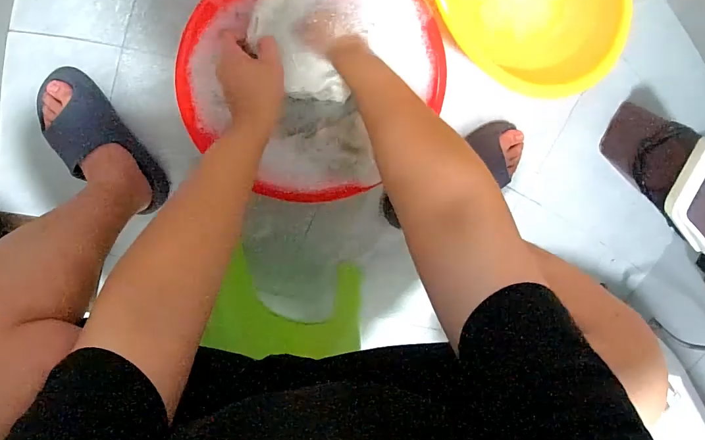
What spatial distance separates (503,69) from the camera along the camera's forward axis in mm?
565

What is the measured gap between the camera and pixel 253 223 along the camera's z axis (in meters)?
0.762

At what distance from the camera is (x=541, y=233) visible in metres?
0.838

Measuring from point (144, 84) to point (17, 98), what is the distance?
231 millimetres

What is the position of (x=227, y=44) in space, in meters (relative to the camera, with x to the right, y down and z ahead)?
(-0.143, -0.219, 0.447)

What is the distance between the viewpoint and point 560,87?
59.0 cm

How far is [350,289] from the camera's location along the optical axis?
2.568 ft

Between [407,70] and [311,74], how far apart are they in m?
0.132

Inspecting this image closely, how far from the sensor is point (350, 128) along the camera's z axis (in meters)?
0.579

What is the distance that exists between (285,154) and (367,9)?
0.234 metres

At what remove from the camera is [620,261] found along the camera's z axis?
100.8 centimetres

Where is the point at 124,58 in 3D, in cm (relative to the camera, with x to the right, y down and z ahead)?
(-33.0, -25.9, 51.1)

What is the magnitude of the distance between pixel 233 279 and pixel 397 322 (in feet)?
1.040

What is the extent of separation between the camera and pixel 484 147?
0.732 m

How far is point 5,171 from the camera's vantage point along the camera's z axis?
0.526 meters

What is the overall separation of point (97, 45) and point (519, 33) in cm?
63.8

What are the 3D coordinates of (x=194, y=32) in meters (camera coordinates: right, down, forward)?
(-0.185, -0.241, 0.442)
